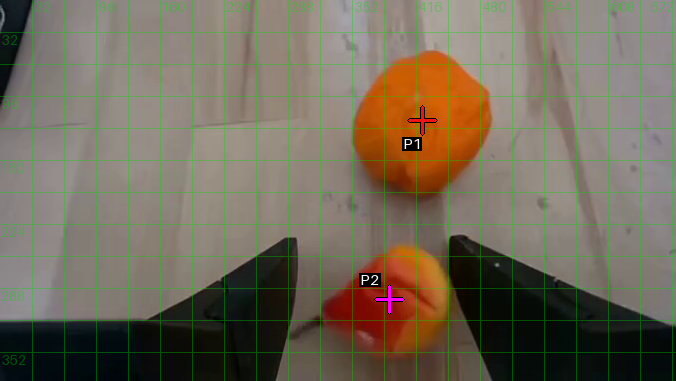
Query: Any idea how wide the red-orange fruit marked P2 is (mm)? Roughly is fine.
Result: 29
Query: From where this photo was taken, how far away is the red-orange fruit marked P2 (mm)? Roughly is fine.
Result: 85
